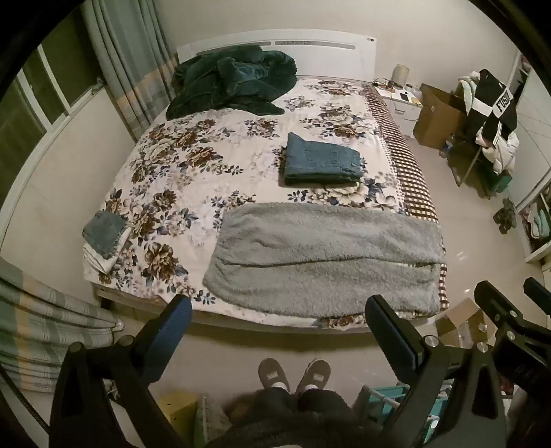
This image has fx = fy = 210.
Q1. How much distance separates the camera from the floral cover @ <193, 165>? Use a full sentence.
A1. In this image, the depth of the floral cover @ <193, 165> is roughly 93.9 cm.

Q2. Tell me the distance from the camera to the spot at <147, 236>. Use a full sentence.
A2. The depth of the spot at <147, 236> is 79.1 cm.

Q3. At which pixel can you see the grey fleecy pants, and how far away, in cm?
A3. <327, 255>, 69.1 cm

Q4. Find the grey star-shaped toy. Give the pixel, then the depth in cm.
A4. This photo doesn't show any grey star-shaped toy.

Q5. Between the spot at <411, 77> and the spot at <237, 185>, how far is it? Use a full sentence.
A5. The real-world distance between the spot at <237, 185> and the spot at <411, 77> is approximately 191.6 cm.

